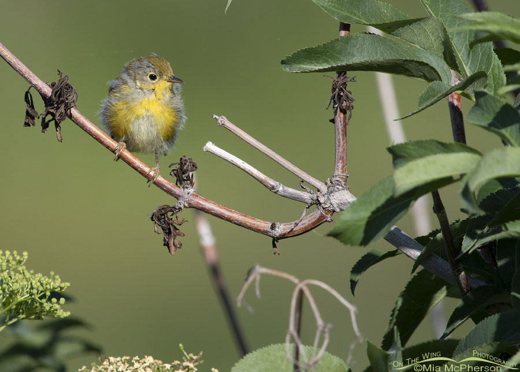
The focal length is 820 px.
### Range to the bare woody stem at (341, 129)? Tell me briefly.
The z-distance from the camera to the bare woody stem at (341, 129) is 58.3cm.

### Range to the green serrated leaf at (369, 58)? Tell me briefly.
The z-distance from the camera to the green serrated leaf at (369, 58) is 55.2cm.

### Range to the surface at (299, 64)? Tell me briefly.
The z-distance from the camera to the surface at (299, 64) is 55.7cm.

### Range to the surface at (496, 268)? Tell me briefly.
The z-distance from the camera to the surface at (496, 268) is 55.8cm.

